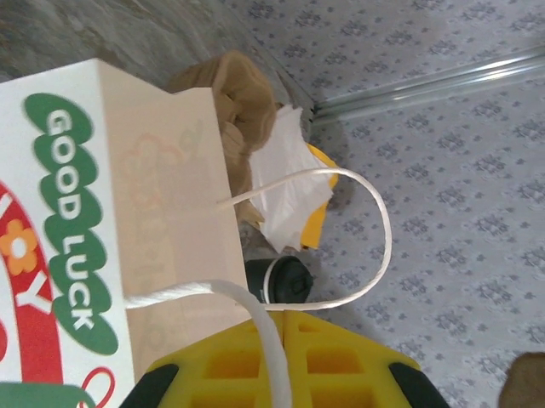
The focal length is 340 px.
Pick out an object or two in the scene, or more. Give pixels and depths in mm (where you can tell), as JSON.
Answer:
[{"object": "bag", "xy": [163, 213]}, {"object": "round black lid", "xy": [285, 281], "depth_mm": 477}]

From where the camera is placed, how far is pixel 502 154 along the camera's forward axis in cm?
60.4

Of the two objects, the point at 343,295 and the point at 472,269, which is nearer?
the point at 472,269

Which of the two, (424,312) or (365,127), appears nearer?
(424,312)

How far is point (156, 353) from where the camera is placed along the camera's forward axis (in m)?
0.128

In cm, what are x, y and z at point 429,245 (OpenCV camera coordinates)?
(29.1, 7.8, 63.3)

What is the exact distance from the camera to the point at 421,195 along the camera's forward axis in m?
0.669

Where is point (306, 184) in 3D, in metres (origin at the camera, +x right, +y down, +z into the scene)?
(0.058, -0.039, 0.665)

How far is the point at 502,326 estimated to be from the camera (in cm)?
53.1

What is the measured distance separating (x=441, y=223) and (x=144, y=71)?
567 mm

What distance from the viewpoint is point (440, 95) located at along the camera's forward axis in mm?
700

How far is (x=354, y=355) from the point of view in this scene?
0.067 meters

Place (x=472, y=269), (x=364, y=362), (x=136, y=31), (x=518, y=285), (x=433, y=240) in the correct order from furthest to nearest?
(x=433, y=240) > (x=472, y=269) > (x=518, y=285) > (x=136, y=31) > (x=364, y=362)

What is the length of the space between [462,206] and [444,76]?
0.902 ft

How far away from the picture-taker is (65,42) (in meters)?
0.366

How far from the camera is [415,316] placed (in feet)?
2.001

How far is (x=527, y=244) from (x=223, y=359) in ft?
2.090

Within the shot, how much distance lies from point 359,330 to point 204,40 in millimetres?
600
